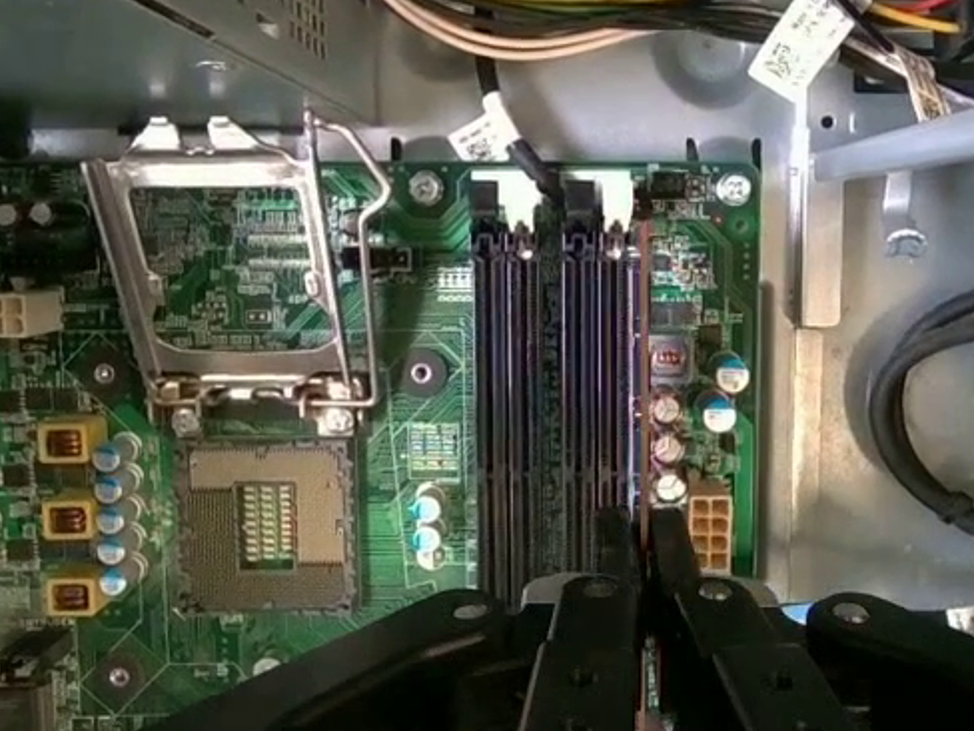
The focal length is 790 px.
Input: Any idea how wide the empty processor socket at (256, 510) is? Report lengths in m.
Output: My estimate is 0.041 meters.
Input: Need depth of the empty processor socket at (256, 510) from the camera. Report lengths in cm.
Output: Close to 18.9 centimeters.
